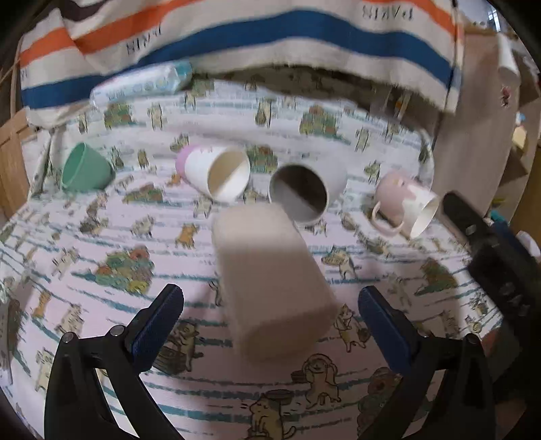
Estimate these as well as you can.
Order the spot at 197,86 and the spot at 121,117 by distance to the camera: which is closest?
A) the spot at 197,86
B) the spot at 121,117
B)

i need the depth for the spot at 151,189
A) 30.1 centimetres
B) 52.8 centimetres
A)

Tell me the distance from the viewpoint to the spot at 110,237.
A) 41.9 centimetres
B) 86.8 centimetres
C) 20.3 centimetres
C)

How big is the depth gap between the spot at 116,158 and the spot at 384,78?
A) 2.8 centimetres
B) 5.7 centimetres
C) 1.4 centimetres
B)

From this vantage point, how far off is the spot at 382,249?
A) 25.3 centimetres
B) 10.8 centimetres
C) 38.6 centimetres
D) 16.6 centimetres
A)

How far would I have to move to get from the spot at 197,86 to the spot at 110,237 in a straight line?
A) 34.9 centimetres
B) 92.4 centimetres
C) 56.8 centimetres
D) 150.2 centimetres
A)

